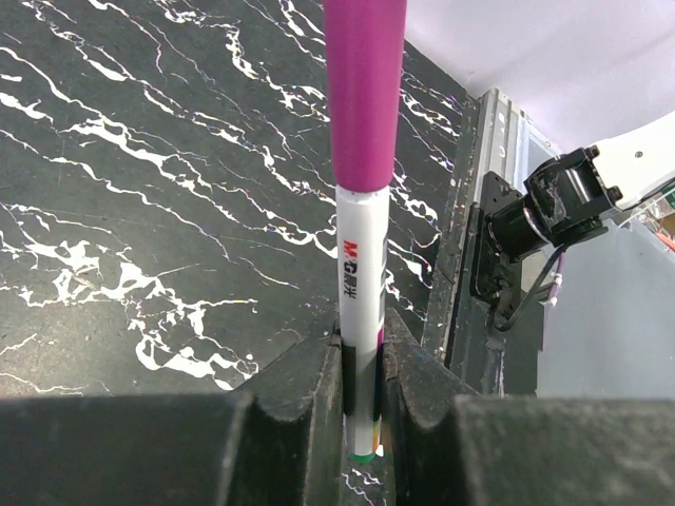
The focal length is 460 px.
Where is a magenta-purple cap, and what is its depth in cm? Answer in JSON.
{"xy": [363, 21], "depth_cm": 6.1}
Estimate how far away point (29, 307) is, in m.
0.263
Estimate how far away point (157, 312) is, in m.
0.303
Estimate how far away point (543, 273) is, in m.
0.530
